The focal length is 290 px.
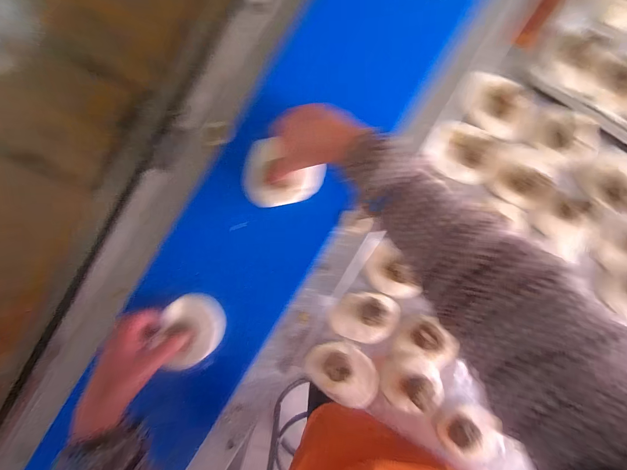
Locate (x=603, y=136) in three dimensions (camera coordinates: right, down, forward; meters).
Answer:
(0.429, -0.145, 0.424)

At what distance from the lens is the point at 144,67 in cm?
117.8

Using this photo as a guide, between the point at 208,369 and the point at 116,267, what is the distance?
0.667m

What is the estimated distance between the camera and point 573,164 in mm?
440

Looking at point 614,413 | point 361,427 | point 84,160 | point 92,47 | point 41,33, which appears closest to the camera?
point 614,413

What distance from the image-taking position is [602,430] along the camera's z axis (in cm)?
14.5

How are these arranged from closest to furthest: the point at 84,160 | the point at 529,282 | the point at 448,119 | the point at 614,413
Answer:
the point at 614,413, the point at 529,282, the point at 448,119, the point at 84,160

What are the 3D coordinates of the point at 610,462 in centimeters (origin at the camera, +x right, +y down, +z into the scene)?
(14.3, 11.0, 13.9)

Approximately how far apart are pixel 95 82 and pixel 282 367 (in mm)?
1685

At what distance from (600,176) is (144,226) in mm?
1103

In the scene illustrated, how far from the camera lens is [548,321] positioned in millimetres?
183

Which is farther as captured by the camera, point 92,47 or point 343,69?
point 92,47

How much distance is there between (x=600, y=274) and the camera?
1.464 feet

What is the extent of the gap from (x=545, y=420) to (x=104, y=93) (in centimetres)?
192.6

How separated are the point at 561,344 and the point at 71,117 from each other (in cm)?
176.2

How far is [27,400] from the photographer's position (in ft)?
2.537

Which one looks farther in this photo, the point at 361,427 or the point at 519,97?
the point at 361,427

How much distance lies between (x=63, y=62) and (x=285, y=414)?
5.444ft

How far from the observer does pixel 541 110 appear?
42.9 centimetres

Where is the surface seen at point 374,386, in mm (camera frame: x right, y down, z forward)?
(95, 235, 446)

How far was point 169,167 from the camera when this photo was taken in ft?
3.124

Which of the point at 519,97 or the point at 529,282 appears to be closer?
the point at 529,282

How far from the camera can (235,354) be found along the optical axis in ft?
1.521
